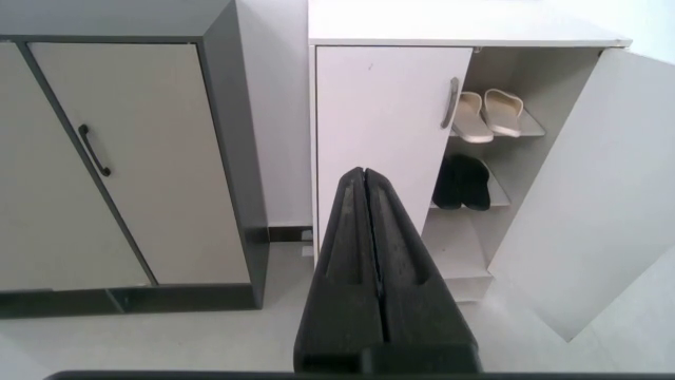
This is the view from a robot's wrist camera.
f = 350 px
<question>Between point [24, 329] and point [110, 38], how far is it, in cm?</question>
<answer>109.2 cm</answer>
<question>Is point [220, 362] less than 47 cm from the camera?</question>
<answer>Nope</answer>
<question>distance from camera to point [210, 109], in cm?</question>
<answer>67.4 cm</answer>
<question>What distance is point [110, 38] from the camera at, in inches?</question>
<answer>23.0 in</answer>
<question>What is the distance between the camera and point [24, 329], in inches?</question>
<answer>44.6 in</answer>
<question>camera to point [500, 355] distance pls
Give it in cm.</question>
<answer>112.3 cm</answer>
